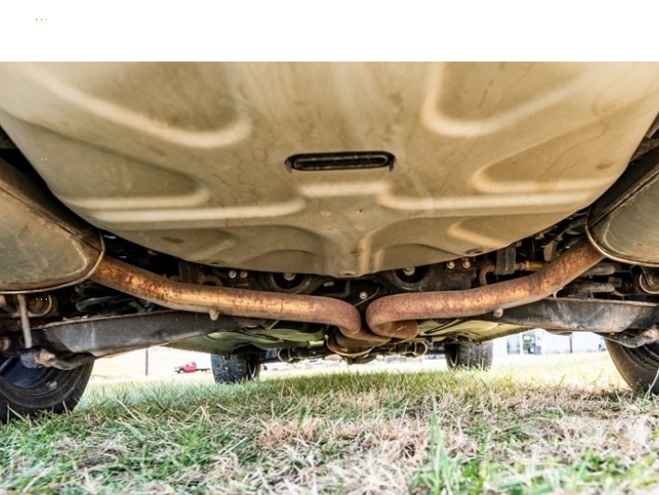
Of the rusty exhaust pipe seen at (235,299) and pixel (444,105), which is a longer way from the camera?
rusty exhaust pipe seen at (235,299)
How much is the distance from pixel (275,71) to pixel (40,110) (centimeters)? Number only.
25.9
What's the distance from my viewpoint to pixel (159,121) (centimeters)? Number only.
59.3
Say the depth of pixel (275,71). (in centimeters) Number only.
53.5
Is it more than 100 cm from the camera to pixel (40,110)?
No.
